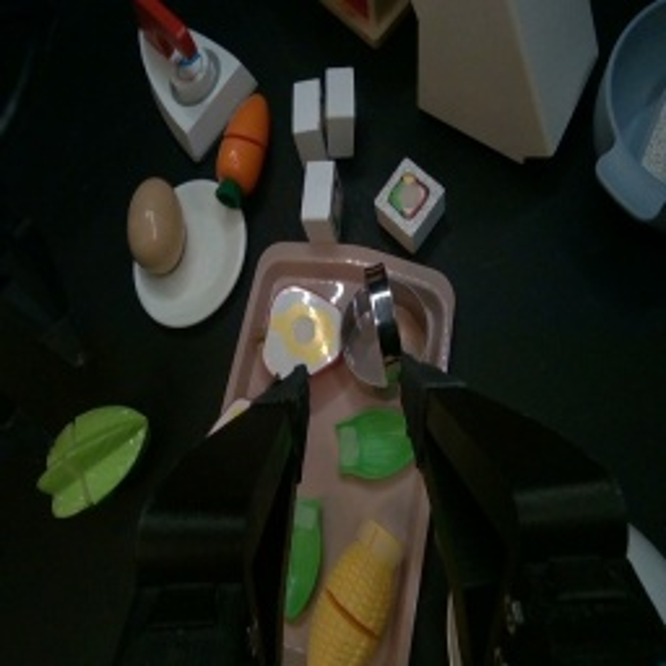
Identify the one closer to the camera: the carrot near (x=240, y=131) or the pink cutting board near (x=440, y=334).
the pink cutting board
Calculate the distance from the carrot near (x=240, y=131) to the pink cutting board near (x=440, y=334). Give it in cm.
20.6 centimetres
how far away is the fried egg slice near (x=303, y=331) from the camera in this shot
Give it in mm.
308 millimetres
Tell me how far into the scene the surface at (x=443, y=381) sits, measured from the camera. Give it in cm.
12.2 centimetres
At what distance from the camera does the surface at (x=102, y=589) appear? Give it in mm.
306 millimetres
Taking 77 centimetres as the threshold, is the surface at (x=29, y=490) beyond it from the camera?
no
